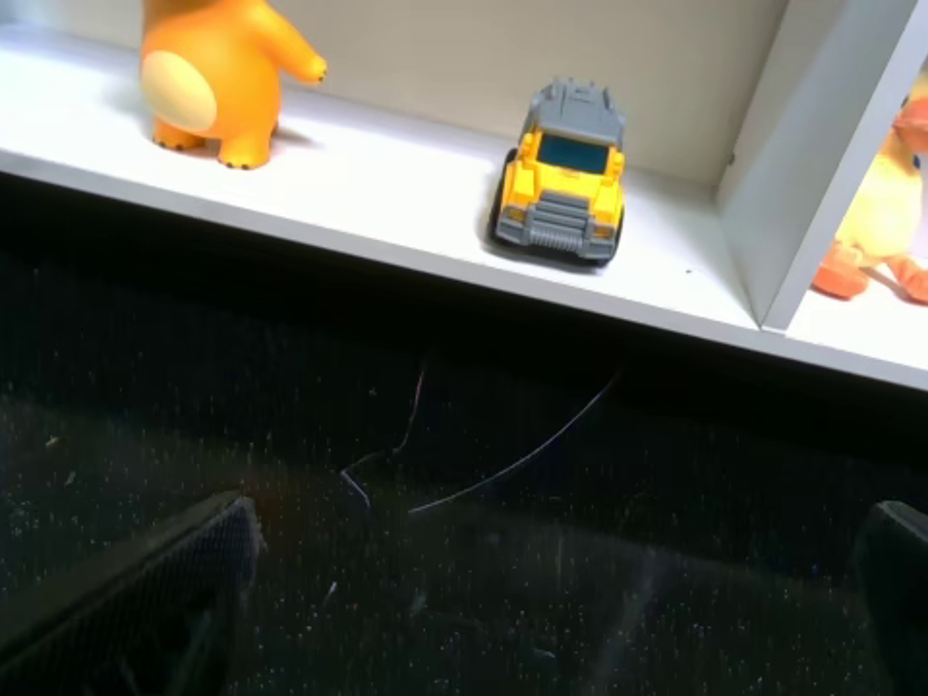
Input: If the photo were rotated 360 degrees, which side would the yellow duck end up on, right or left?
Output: Right.
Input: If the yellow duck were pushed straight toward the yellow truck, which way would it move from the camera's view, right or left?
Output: Left.
